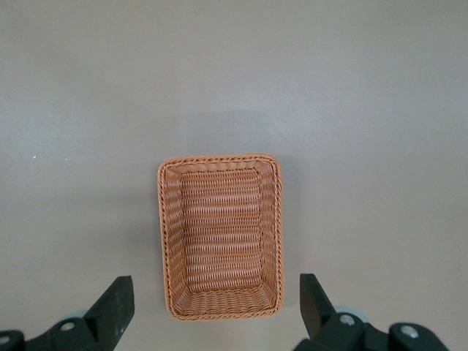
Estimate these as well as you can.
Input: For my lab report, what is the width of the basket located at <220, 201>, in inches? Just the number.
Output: 9
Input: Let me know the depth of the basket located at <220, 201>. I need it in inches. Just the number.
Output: 24
